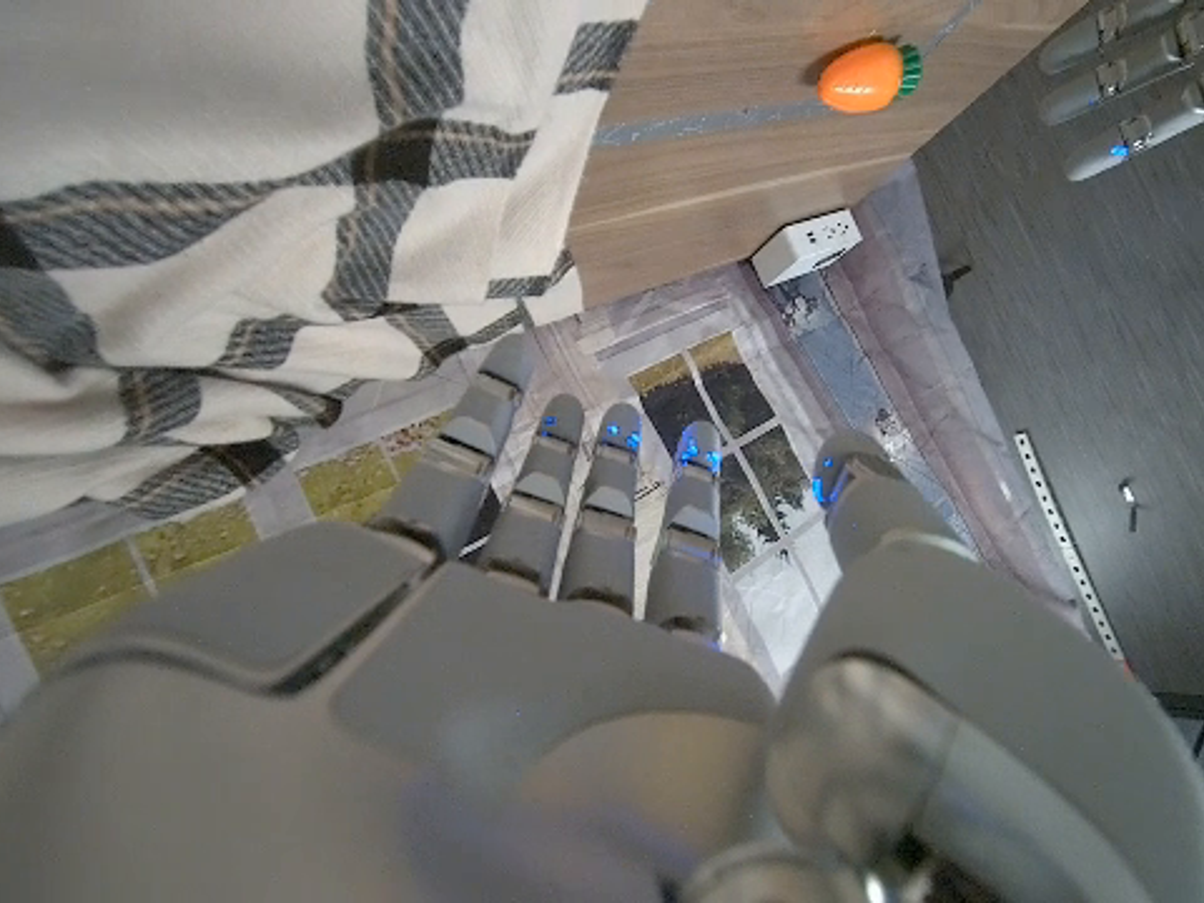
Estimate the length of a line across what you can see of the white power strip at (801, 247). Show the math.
Actual size: about 15.8 cm
Opposite edges: (752, 264), (857, 229)
Apparent size = sqrt((857 - 752)^2 + (264 - 229)^2) = 111 px
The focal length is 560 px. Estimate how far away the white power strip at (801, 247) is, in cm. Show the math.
Distance = focal length * actual size / apparent size = 560 * 15.8 / 111 = 79.7 cm
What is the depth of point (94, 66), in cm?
17.6
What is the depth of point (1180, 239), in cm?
147.3
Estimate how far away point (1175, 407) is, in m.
1.587
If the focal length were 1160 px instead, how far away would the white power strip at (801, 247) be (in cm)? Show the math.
Distance = focal length * actual size / apparent size = 1160 * 15.8 / 111 = 165.1 cm
